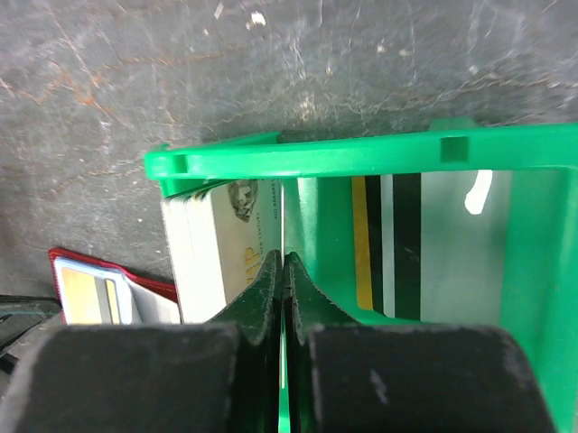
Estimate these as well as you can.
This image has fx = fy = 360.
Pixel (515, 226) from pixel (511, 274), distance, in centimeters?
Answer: 2.2 centimetres
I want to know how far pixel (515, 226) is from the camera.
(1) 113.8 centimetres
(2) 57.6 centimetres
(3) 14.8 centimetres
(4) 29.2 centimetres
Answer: (3) 14.8 centimetres
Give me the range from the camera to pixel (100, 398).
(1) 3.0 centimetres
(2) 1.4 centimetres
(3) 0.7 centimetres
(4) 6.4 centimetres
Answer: (1) 3.0 centimetres
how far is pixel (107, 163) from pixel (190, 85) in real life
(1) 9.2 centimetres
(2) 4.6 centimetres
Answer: (1) 9.2 centimetres
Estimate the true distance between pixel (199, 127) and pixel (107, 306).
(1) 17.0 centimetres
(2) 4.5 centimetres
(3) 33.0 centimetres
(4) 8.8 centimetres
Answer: (1) 17.0 centimetres
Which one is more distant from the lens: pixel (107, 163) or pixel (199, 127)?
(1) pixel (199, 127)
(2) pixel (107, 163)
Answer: (2) pixel (107, 163)
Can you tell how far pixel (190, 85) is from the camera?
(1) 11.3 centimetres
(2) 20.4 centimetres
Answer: (2) 20.4 centimetres
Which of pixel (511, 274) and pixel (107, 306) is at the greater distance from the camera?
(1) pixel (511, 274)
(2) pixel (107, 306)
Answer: (2) pixel (107, 306)
